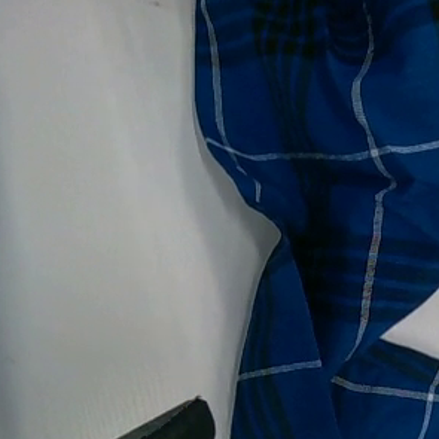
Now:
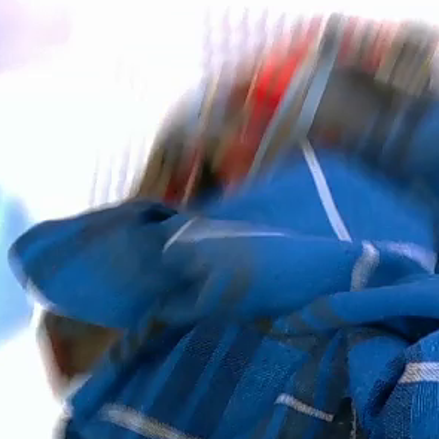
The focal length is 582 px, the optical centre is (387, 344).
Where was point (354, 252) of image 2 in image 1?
out of view
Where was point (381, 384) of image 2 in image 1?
moved
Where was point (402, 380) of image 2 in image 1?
moved
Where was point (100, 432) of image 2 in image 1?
out of view
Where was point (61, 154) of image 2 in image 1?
out of view
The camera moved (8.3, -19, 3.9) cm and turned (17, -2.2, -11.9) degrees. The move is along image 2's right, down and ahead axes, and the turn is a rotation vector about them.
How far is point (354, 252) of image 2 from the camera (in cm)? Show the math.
Same point in image 1: out of view, so can't triangulate
Estimated depth: about 15.0 cm
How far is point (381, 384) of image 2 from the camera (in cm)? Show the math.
Same point in image 1: it moved, so can't triangulate
Estimated depth: about 10.6 cm
